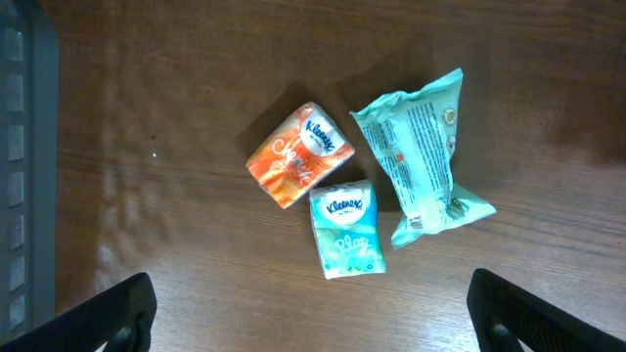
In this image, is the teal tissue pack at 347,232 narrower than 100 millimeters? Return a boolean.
True
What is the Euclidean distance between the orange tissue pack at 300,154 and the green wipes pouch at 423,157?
Best guess: 92 millimeters.
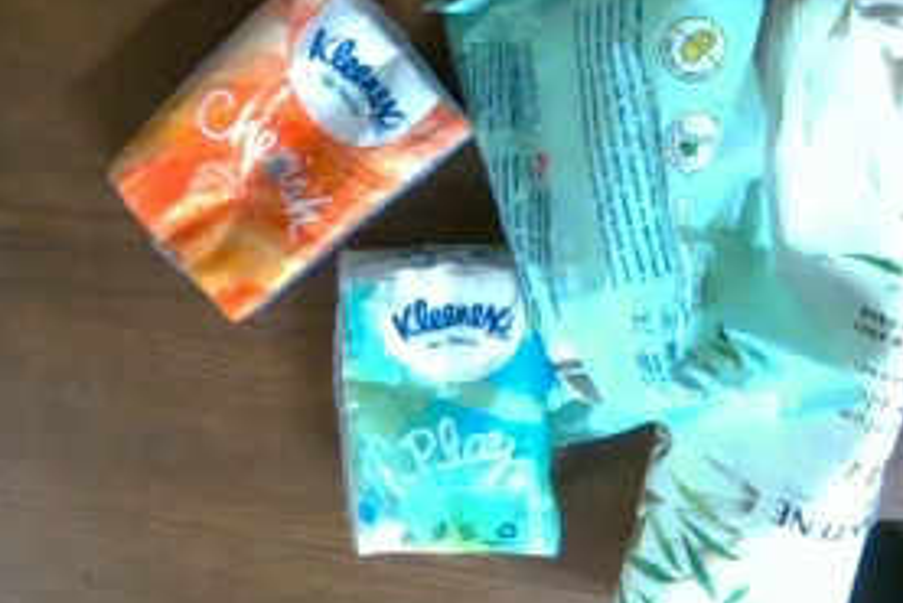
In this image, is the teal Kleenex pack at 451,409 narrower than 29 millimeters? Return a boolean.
False
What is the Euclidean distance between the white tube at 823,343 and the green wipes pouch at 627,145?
Best guess: 61 millimeters.
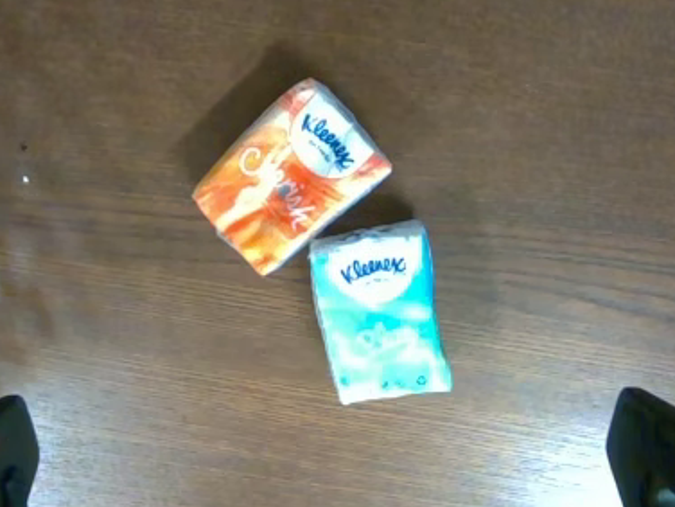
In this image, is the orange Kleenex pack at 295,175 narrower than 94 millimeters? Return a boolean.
True
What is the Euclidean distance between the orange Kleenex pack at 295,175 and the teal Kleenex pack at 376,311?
Best guess: 69 millimeters.
